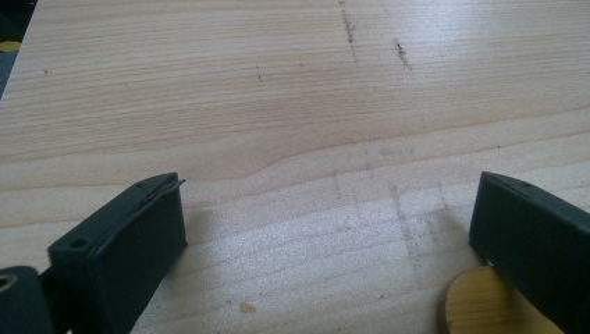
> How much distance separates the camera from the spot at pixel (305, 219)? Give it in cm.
It's roughly 10.0 centimeters from the lens.
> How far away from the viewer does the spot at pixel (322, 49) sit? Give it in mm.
135 millimeters or so.
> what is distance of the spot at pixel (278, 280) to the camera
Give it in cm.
9.1 centimeters from the camera.
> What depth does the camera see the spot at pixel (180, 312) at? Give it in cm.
About 8.7 centimeters from the camera.
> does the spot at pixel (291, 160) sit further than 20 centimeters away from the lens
no
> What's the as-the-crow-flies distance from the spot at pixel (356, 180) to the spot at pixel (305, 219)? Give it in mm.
Best guess: 23 millimeters.
